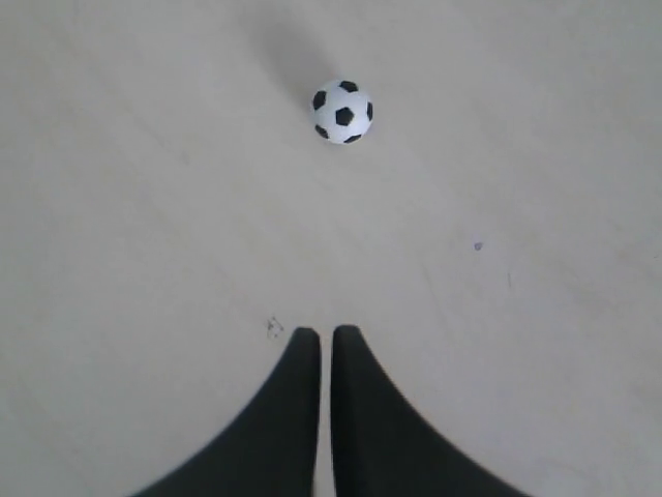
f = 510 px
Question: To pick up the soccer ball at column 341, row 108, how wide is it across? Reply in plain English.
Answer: The width of the soccer ball at column 341, row 108 is 1.3 in.

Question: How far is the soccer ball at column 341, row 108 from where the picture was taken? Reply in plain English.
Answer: The soccer ball at column 341, row 108 is at a depth of 10.6 in.

